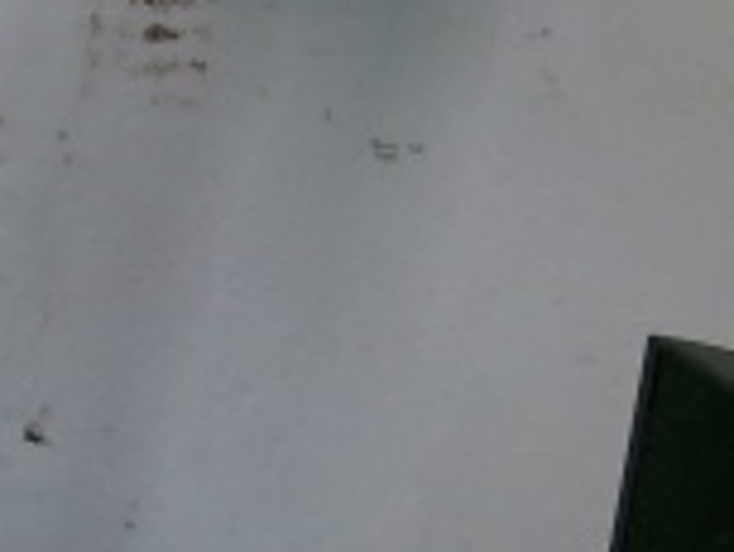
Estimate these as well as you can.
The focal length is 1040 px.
How far apart are pixel (573, 170) and pixel (482, 208) in real space, point to point?
3.0 centimetres.
Estimate how far from the lens pixel (131, 223) is.
32.9 centimetres.
Give me the depth of pixel (482, 208).
34.4 centimetres.
Quick one: depth of pixel (136, 256)?
32.8 centimetres.
What depth would a depth sensor at the camera report for pixel (395, 208)?
34.0 centimetres.
